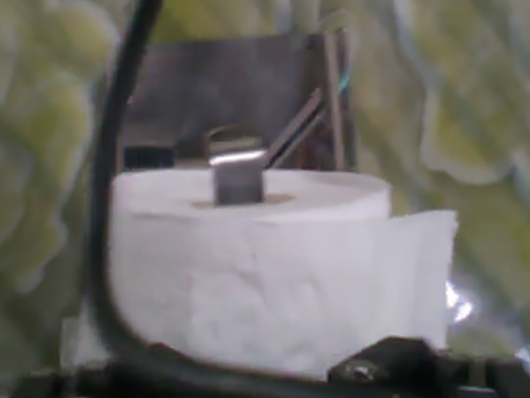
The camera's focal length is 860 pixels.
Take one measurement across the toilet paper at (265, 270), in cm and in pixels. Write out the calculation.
True size ≈ 11.2 cm
Edge pixels: (111, 261), (445, 282)
Size in the image = sqrt((445 - 111)^2 + (282 - 261)^2) = 335 px
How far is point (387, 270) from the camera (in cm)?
28.0
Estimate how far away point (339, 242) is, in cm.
26.3
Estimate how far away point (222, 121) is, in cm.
37.0
